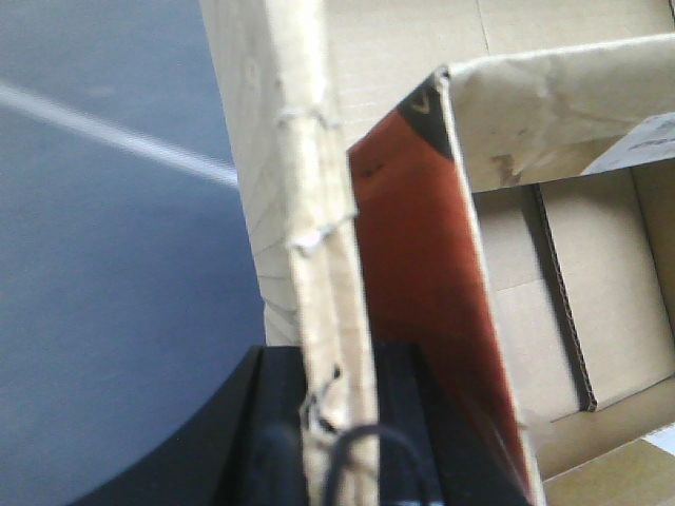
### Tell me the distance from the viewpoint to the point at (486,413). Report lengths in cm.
11 cm

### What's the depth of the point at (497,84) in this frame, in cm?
13 cm

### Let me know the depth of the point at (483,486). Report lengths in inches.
3 in

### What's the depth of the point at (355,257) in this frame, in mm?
83 mm

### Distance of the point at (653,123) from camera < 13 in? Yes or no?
Yes

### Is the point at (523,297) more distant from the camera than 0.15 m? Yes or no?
Yes

